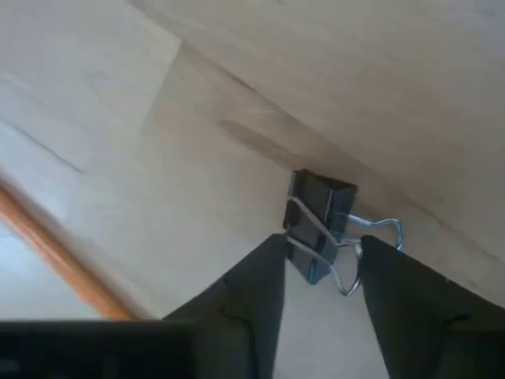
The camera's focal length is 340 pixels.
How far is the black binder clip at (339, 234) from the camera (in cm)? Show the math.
Actual span ≈ 3.1 cm
Edges: (327, 274), (355, 186)
Span in the image = √((355 − 327)² + (274 − 186)²) = 92 px
Distance = focal length × actual span / span in the image = 340 × 3.1 / 92 = 11.5 cm
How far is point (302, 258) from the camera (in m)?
0.113
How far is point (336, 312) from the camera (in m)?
0.131
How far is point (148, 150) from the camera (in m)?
0.130
